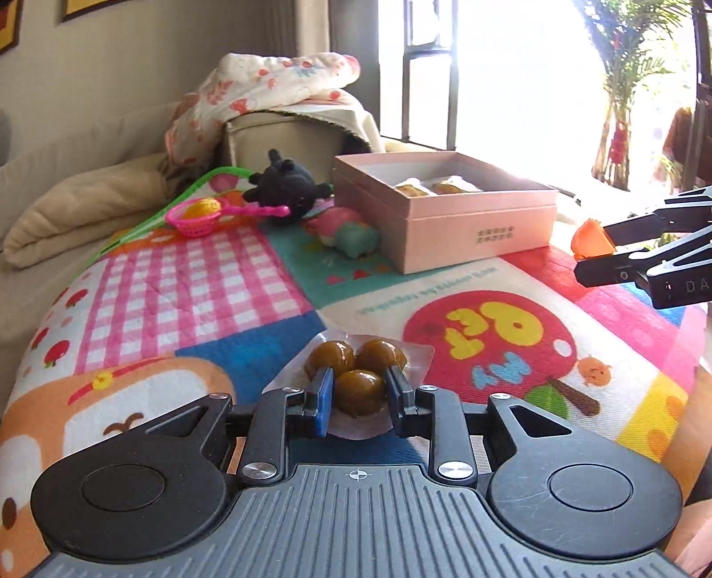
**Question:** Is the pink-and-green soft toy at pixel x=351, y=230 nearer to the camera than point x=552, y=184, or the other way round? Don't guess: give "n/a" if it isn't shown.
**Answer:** That would be the pink-and-green soft toy at pixel x=351, y=230.

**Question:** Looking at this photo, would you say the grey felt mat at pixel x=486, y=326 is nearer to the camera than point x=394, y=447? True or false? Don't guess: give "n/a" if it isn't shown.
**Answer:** n/a

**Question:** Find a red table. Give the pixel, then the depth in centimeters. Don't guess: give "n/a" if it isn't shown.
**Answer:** n/a

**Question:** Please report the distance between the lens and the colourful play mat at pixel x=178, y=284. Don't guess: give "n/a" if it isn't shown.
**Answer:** Looks like 27.5 centimeters.

